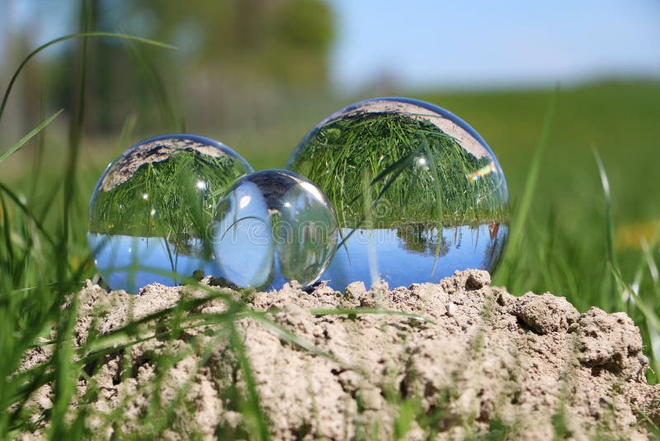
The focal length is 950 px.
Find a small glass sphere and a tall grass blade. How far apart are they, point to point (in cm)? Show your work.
Small glass sphere: pixel (407, 192), depth ≈ 35.3 cm
Tall grass blade: pixel (527, 196), depth ≈ 42.4 cm
Gap in the image plane ≈ 6.0 cm
Depth gap = 42.4 − 35.3 = 7.1 cm
Straight-line distance = √(gap in the image plane² + depth gap²) = √(6.0² + 7.1²) = 9.3 cm
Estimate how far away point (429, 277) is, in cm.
35.9
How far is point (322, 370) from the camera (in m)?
0.294
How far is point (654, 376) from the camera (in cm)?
34.6
